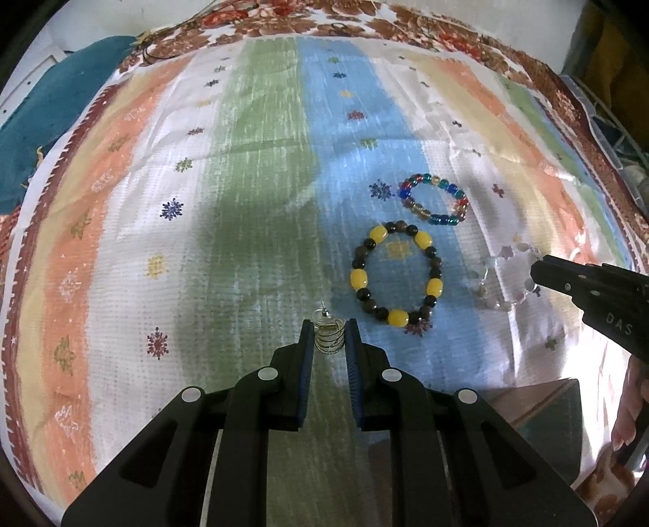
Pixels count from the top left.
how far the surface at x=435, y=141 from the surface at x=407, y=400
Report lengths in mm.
About 274 millimeters.
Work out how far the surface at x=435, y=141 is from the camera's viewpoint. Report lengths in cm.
About 24.1 centimeters.
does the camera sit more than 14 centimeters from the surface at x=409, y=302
Yes.
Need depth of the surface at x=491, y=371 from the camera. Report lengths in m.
About 0.156 meters.
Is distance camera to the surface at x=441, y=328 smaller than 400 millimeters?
Yes.
